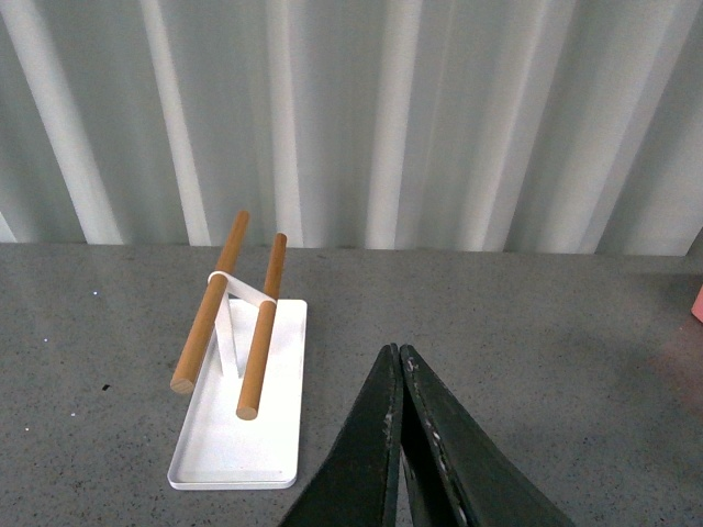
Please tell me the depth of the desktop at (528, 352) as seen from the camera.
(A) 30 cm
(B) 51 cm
B
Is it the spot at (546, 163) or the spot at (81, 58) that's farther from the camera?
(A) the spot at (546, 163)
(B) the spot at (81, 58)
A
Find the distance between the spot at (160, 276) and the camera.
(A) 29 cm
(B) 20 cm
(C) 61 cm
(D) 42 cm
C
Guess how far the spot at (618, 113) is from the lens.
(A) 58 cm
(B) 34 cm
A
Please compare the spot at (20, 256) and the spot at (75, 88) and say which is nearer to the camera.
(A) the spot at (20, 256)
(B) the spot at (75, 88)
B
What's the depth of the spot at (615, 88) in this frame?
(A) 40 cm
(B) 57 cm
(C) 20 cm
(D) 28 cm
B
